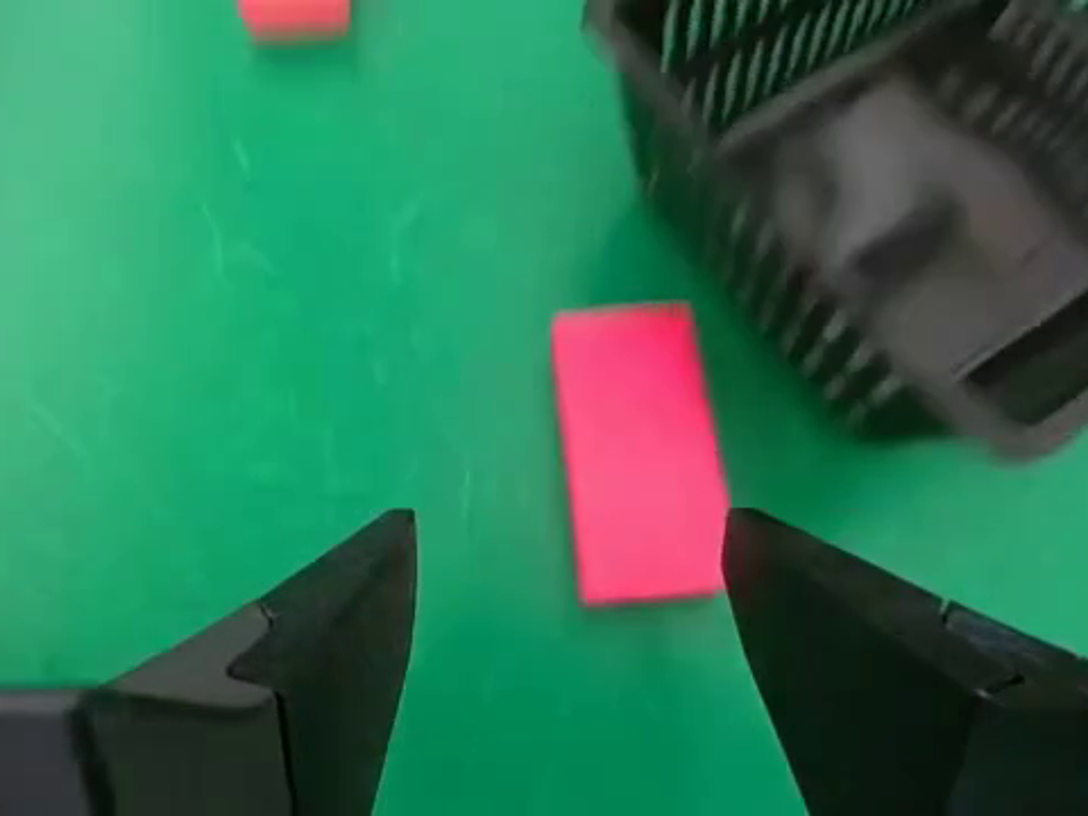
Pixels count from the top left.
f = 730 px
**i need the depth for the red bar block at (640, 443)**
14.9 cm or so.

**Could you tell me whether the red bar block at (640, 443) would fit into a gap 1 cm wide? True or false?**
false

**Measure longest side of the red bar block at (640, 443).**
That's around 6.2 cm.

